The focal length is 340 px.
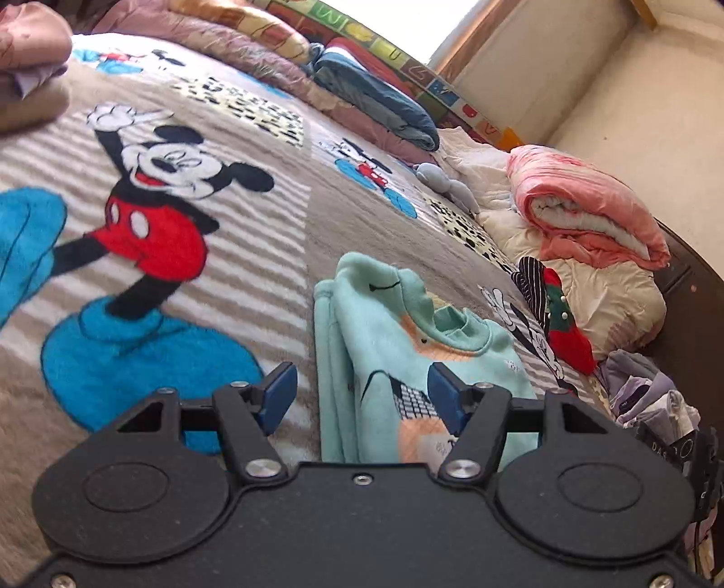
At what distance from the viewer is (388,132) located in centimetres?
114.3

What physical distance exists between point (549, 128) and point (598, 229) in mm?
1253

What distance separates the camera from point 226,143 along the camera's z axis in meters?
0.376

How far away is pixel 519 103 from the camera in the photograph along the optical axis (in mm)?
1580

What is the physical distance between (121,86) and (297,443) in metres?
0.533

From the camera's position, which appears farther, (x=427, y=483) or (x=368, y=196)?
(x=368, y=196)

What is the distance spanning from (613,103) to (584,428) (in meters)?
2.207

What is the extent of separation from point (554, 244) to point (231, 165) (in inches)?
35.41

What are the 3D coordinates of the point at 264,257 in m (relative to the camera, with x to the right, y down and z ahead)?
(-0.078, -0.027, 0.256)

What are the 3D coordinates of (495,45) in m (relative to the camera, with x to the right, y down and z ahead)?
(0.703, -1.315, 1.352)

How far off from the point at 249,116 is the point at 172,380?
54.6 cm

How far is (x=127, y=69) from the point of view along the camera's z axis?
39.8 centimetres

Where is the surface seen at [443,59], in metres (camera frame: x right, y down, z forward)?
(0.424, -1.230, 1.456)

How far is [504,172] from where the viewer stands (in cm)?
124.0

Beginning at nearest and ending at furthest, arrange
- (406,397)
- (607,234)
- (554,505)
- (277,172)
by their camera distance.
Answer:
(554,505)
(406,397)
(277,172)
(607,234)

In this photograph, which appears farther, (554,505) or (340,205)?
(340,205)

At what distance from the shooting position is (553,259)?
2.885 feet

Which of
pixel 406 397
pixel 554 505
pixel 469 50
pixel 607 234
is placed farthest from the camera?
pixel 469 50

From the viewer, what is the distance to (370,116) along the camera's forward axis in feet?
3.627

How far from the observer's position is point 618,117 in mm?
1300

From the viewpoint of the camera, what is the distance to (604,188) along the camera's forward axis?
0.839 m

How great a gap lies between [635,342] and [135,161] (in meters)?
1.233

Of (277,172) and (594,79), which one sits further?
(594,79)
